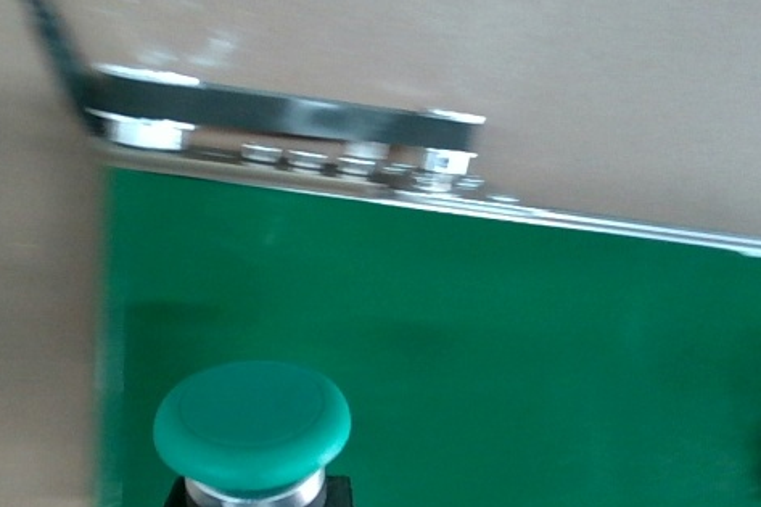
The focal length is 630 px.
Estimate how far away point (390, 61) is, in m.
0.240
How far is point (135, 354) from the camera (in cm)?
19.6
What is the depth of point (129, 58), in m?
0.228
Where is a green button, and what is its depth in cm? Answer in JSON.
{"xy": [245, 427], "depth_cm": 12.5}
